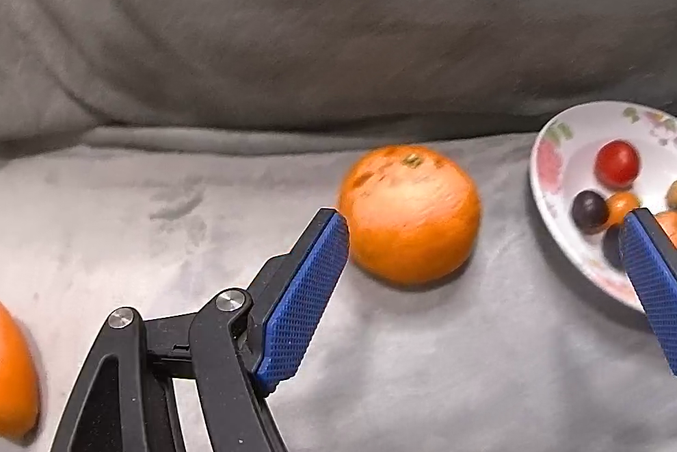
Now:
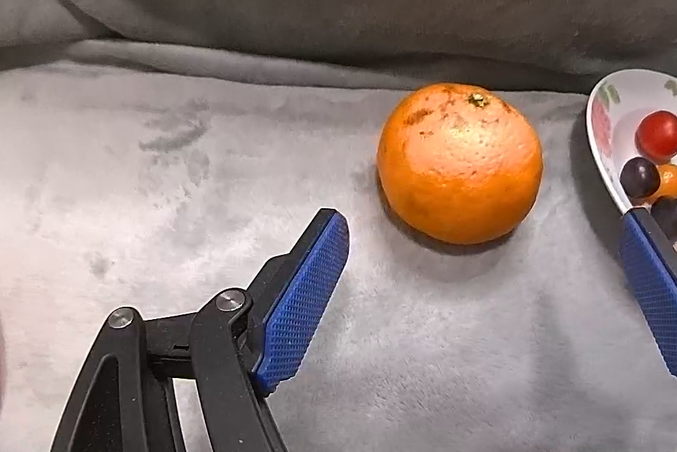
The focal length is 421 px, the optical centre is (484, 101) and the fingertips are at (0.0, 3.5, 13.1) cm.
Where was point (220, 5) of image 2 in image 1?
[203, 93]
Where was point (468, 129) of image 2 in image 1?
[401, 187]
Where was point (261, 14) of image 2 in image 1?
[237, 97]
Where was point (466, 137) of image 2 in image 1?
[398, 195]
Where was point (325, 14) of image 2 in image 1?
[289, 93]
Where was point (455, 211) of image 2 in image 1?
[395, 257]
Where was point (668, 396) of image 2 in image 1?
[626, 413]
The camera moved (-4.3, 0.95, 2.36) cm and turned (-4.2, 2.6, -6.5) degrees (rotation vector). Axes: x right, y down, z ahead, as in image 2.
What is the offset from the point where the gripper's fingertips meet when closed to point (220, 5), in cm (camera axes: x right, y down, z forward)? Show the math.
Match in image 1: (203, 93)
Lens distortion: too large to triangulate
Depth ≈ 18.0 cm
Right of the camera ≈ -13.4 cm
Down from the camera ≈ -4.9 cm
Offset = (right, down, depth) − fingertips = (-13.4, -4.9, 18.0) − (0.0, 3.5, 13.1) = (-13.4, -8.4, 4.9) cm
Would the fingertips close on that exact spot? no
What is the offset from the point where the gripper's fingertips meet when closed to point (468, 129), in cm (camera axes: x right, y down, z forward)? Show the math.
Match in image 1: (401, 187)
Lens distortion: small
With the camera's turn undone = (401, 187) rotated by (4.2, -2.6, 6.5) degrees = (375, 145)
Shift in x = 375 − 468 = -93 px
Pixels from centre = 375 − 484 = -109 px
Depth = (focal length × move right − pixels from centre × move ahead) / shift = (421 × (-4.3) − (-109) × 2.36) / (-93) = (-1810.3 − (-257.24)) / (-93) = -1553.06 / (-93) = 16.7 cm
Right of the camera = (x − centre x) × depth / focal length = (468 − 484) × 16.7 / 421 = -0.6 cm
Down from the camera = (y − centre y) × depth / focal length = (129 − 101) × 16.7 / 421 = 1.1 cm
Offset = (right, down, depth) − fingertips = (-0.6, 1.1, 16.7) − (0.0, 3.5, 13.1) = (-0.6, -2.4, 3.6) cm
Would the fingertips close on that exact spot? no
